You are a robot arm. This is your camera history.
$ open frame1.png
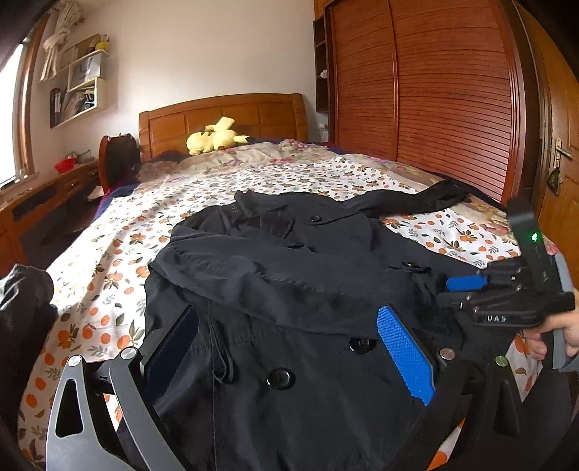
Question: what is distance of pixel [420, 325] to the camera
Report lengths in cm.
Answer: 20.3

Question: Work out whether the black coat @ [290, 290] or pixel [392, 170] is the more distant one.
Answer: pixel [392, 170]

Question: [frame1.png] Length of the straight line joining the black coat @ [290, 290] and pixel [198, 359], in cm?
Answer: 14.1

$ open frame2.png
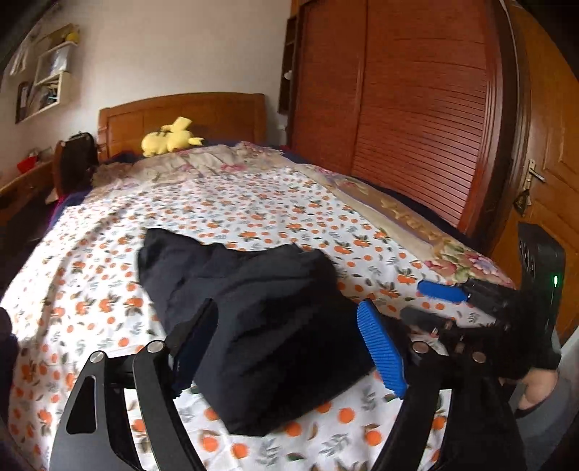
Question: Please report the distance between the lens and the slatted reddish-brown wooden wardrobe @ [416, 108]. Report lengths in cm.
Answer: 69.2

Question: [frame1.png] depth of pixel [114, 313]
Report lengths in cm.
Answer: 26.3

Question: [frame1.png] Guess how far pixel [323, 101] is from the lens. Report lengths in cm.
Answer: 182.3

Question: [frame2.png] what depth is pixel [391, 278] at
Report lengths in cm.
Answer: 46.2

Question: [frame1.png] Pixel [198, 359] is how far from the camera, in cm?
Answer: 20.3

